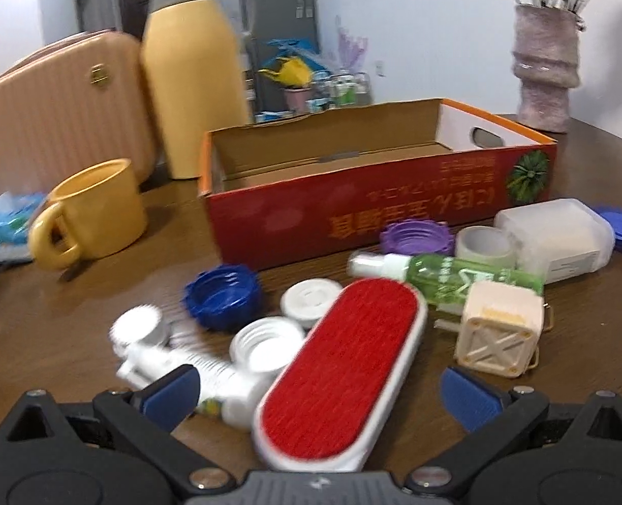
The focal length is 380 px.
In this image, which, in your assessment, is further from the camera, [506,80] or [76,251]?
[506,80]

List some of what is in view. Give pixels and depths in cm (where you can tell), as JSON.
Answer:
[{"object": "white tube", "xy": [207, 382]}, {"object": "purple cap", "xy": [418, 234], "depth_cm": 28.7}, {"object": "cream plug adapter", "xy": [500, 340], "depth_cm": 17.4}, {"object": "translucent plastic box", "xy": [554, 234], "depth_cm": 23.3}, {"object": "white cap", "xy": [265, 343], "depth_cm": 21.4}, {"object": "green spray bottle", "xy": [445, 273], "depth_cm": 22.3}]

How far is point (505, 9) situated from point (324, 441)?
119.9 centimetres

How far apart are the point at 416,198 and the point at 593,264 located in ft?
0.505

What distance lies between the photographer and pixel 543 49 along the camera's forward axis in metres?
0.503

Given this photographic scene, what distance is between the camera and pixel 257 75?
278.9cm

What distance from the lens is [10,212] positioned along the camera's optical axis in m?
0.366

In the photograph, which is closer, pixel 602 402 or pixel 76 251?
pixel 602 402

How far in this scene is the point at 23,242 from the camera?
0.363 meters

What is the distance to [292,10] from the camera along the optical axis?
257.5cm

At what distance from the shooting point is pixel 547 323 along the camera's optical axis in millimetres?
212

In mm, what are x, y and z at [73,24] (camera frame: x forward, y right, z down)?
(2347, -2042, -1992)

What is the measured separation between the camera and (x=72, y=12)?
232.7cm

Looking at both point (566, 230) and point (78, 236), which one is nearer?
point (566, 230)

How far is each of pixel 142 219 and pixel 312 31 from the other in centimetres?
289.9

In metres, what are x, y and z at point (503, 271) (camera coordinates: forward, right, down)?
(0.214, 0.119, 0.011)

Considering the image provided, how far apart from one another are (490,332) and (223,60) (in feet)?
1.529

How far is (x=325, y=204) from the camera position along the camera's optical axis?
280 mm
